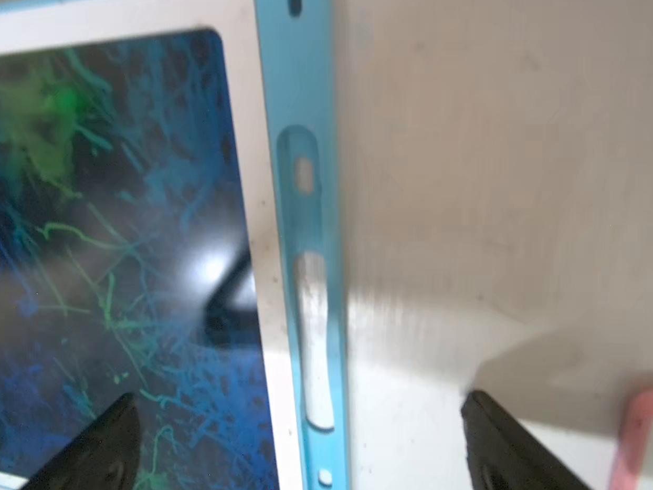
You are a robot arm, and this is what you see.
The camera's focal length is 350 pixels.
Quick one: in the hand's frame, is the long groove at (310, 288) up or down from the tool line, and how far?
Up 2.8 cm

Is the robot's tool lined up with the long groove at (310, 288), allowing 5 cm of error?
Yes

